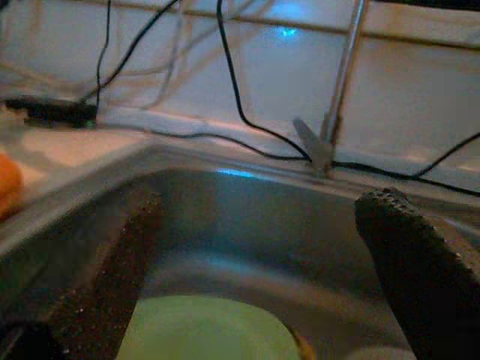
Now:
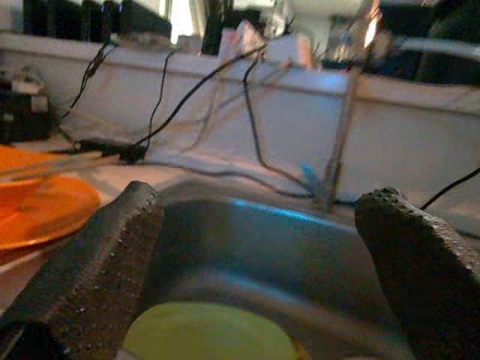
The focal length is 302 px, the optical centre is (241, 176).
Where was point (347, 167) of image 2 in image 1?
[347, 122]
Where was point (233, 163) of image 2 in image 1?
[208, 121]
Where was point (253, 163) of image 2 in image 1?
[232, 120]
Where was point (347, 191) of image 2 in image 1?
[348, 151]
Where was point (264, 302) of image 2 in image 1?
[254, 286]
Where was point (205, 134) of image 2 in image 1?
[171, 87]
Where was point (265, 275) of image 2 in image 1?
[253, 255]
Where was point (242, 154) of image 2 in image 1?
[219, 111]
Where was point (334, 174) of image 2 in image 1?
[335, 131]
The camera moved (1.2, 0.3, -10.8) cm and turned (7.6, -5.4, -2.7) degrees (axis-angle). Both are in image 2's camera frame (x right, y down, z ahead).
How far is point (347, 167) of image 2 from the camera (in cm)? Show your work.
In image 1: (347, 122)
Lens distortion: small
Without the rotation = (347, 122) rotated by (-7.6, 5.4, 2.7) degrees = (380, 167)
Parallax in x = 380 - 347 = 33 px
Pixels from centre = 380 - 241 = 139 px
Depth = (focal length × move right - pixels from centre × move ahead) / parallax = (302 × 1.2 - 139 × (-10.8)) / 33 = (362.4 - (-1501.2)) / 33 = 1863.6 / 33 = 56.5 cm
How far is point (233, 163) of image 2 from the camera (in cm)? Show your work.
In image 1: (208, 121)
Lens distortion: small
Without the rotation = (208, 121) rotated by (-7.6, 5.4, 2.7) degrees = (239, 161)
Parallax in x = 239 - 233 = 6 px, too small to triangulate
Depth ≈ 63.8 cm
